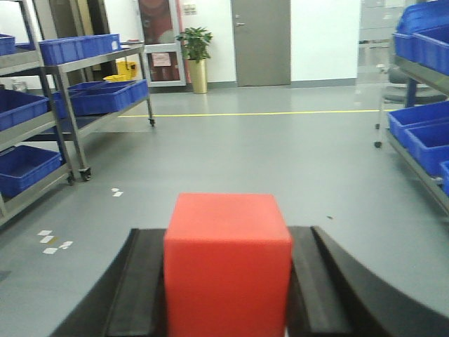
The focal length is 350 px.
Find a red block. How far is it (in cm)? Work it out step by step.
Pixel: (228, 242)
Edges: (164, 265), (290, 265)
Size in pixels = 290 - 164 = 126 px
Actual size ≈ 3.3 cm
Depth = focal length · actual size / size in pixels = 350 · 3.3 / 126 = 9.2 cm
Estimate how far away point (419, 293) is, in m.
1.371
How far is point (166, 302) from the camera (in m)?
0.086
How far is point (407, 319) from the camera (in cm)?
6.6
